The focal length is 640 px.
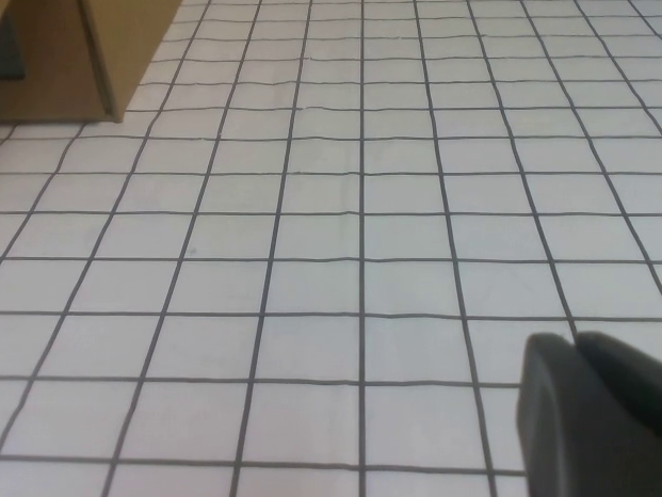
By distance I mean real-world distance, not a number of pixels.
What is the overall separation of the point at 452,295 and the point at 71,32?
0.28 m

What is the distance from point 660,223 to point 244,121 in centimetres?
26.4

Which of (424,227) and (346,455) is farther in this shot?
(424,227)

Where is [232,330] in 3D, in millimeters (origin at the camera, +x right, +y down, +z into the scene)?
(-45, 38, 297)

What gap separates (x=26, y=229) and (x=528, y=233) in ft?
0.90

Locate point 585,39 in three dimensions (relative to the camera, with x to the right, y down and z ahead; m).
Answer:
(0.203, -0.166, 0.522)

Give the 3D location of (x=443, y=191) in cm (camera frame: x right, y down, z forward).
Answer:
(6.5, -3.3, 37.4)

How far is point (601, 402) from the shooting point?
0.287 ft

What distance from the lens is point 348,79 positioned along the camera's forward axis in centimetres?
48.5

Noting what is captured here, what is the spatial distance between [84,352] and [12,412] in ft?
0.12

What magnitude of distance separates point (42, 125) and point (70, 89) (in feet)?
0.13

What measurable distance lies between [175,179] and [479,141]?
192mm

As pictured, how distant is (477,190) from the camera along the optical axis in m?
0.37

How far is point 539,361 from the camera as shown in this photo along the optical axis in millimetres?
106

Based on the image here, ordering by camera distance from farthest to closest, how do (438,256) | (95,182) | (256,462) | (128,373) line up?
(95,182) > (438,256) > (128,373) > (256,462)

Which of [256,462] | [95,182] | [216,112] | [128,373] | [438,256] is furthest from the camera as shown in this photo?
[216,112]

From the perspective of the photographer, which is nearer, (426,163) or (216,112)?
(426,163)

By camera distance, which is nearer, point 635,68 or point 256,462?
point 256,462

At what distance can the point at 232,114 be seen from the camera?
451mm

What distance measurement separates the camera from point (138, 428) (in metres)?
0.26

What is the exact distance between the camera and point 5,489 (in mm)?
240

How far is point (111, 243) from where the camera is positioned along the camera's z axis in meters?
0.35

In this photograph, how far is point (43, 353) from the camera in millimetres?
290
